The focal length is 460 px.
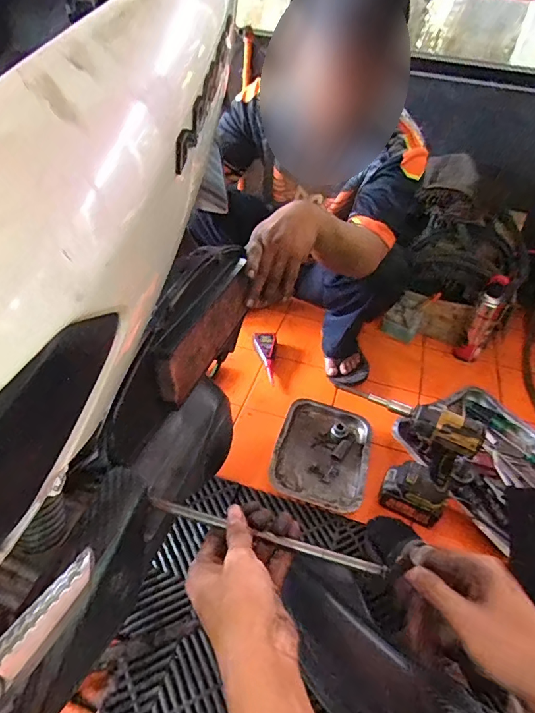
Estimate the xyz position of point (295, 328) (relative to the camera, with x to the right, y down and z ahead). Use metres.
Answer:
(0.079, -0.079, 1.289)

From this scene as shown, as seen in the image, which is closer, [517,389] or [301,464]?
[301,464]

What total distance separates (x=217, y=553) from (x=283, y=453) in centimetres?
55.7

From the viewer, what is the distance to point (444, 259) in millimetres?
1154

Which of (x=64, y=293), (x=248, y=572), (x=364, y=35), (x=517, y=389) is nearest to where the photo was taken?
(x=64, y=293)

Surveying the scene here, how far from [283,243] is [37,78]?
0.432m

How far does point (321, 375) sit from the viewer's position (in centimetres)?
114.6

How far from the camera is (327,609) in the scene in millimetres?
683

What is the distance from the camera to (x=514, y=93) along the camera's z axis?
125.0cm

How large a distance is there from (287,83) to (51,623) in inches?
42.62

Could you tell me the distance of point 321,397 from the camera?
1070mm

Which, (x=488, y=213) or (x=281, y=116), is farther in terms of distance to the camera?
(x=488, y=213)

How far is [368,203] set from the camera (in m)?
0.857

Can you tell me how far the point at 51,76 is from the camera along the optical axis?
206 millimetres

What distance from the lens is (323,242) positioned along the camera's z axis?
27.35 inches

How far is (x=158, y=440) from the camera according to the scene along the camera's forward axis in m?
0.511

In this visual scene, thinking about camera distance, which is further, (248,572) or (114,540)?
(114,540)

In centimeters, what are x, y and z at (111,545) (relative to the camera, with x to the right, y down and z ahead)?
(-13.1, 15.9, 38.5)

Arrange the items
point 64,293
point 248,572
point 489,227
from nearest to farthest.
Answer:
point 64,293 < point 248,572 < point 489,227

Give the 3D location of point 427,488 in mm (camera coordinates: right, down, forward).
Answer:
(289, 239, 828)

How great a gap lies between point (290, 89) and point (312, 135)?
114 millimetres

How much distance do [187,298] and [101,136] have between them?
0.903ft

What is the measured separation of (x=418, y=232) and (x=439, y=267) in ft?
0.643
